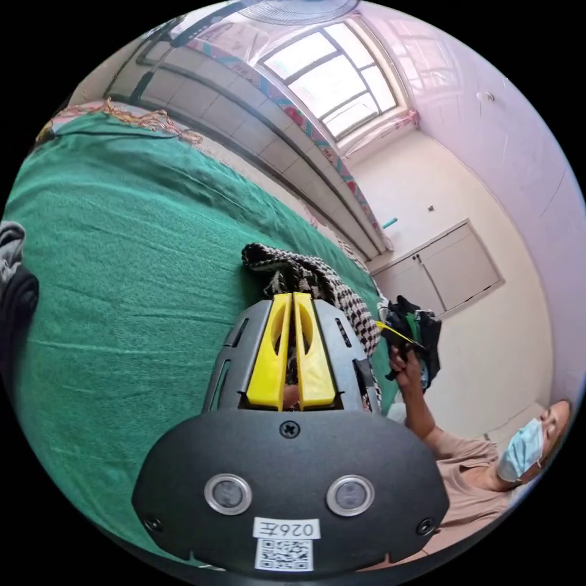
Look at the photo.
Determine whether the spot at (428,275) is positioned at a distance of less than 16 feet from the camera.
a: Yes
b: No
a
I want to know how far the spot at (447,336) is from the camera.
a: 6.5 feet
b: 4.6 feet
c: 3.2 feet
a
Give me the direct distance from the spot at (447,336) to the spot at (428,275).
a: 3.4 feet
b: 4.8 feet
a
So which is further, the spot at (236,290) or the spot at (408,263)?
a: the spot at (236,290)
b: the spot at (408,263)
b
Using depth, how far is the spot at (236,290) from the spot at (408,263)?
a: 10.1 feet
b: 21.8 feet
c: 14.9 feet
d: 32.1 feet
a
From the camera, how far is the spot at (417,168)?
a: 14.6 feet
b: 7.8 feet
b
